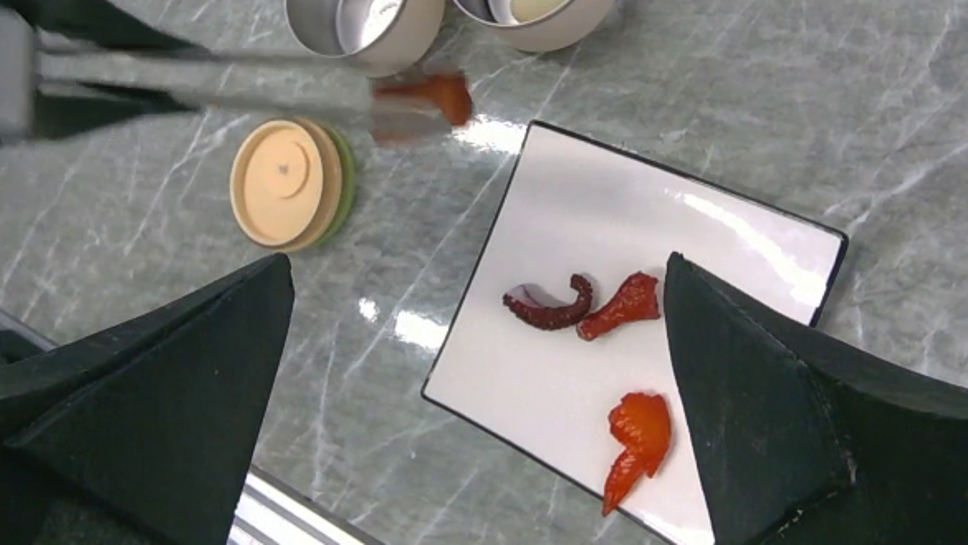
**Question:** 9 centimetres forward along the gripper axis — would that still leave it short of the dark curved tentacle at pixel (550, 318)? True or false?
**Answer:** true

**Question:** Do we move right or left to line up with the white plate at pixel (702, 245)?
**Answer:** right

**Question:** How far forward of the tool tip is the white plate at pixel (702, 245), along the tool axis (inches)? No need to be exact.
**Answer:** 6 inches

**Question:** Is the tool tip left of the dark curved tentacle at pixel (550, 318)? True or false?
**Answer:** true

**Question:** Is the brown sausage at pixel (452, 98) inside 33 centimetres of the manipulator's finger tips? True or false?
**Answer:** true

